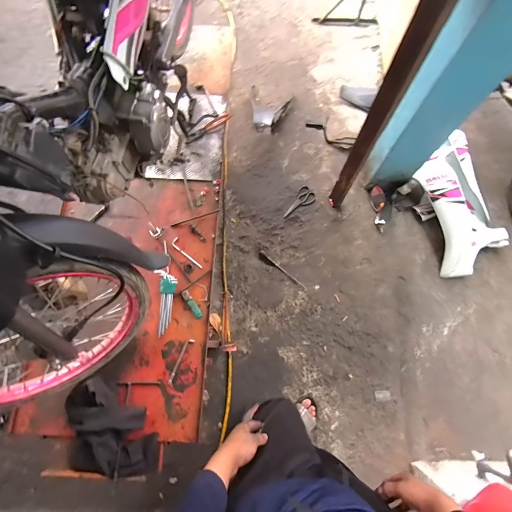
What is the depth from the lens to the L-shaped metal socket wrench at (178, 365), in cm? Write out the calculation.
Edge pixels: (191, 338), (167, 384)
Physical size parallel to the image plane ≈ 17.2 cm
Size in pixels = √((191 - 167)² + (384 - 338)²) = 52 px
Focal length ≈ 280 px
Depth = focal length · physical size / size in pixels = 280 · 17.2 / 52 = 92.6 cm
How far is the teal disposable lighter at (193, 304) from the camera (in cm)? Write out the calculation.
Edge pixels: (183, 291), (200, 318)
Physical size parallel to the image plane ≈ 11.3 cm
Size in pixels = √((200 - 183)² + (318 - 291)²) = 32 px
Depth = focal length · physical size / size in pixels = 280 · 11.3 / 32 = 98.9 cm
